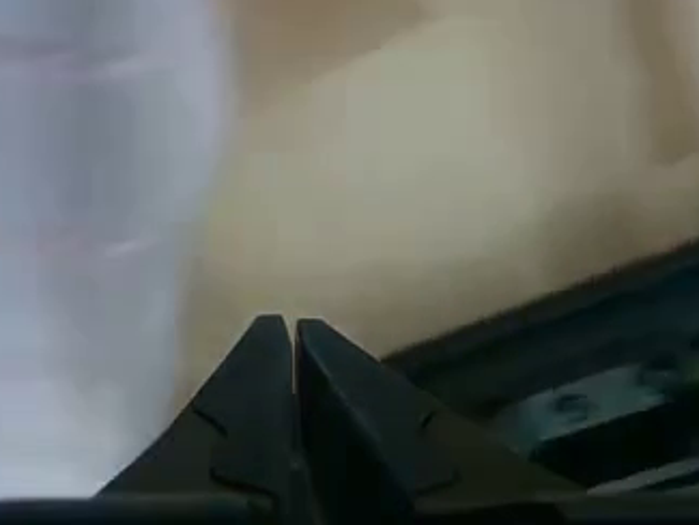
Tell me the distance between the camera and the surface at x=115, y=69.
It's roughly 14.5 cm from the lens.
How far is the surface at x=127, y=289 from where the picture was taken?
Maybe 18.3 cm.
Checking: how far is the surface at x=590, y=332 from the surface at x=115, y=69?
Roughly 13.3 cm in a straight line.
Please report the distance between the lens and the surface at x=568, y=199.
Roughly 17.8 cm.
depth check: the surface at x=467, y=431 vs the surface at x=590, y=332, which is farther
Probably the surface at x=590, y=332.
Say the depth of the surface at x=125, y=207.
The camera is 16.7 cm from the surface at x=125, y=207.
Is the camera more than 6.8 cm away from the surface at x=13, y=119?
Yes
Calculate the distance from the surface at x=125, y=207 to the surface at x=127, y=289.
About 2.7 cm, straight-line.
